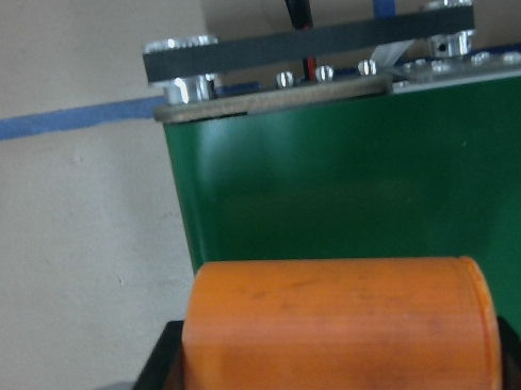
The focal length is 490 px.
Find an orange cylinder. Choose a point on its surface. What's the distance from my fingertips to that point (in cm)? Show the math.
Where the fingertips would meet: at (331, 332), depth ≈ 16.0 cm
Orange cylinder: at (383, 334), depth ≈ 12.9 cm
Ahead = object depth - fingertip depth = 12.9 - 16.0 = -3.1 cm
Right of the fingertips ≈ 1.1 cm
Down from the fingertips ≈ -1.1 cm
Straight-line distance = sqrt(ahead^2 + right^2 + down^2) = sqrt((-3.1)^2 + 1.1^2 + (-1.1)^2) = 3.5 cm
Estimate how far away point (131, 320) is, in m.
0.26
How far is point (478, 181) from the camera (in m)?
0.17
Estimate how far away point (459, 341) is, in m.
0.13
